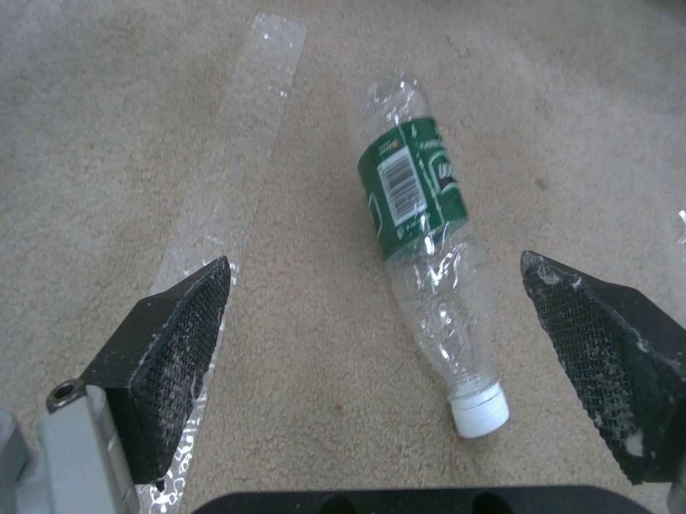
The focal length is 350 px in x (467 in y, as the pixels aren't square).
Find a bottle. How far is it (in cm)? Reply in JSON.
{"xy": [434, 258], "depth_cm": 20.8}
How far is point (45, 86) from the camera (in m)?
0.25
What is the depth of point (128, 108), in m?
0.26
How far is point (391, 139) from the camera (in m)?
0.21
